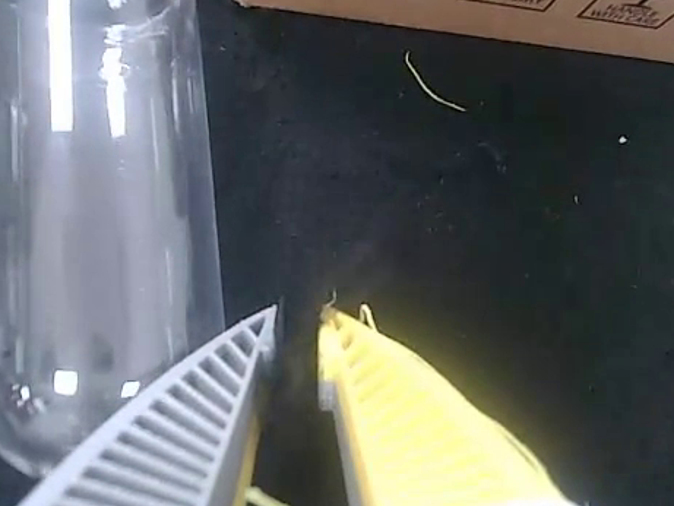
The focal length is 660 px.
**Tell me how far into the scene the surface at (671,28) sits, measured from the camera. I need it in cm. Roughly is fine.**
16 centimeters

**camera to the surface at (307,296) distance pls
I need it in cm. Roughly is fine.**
15 centimeters

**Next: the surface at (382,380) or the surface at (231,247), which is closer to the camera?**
The surface at (382,380)

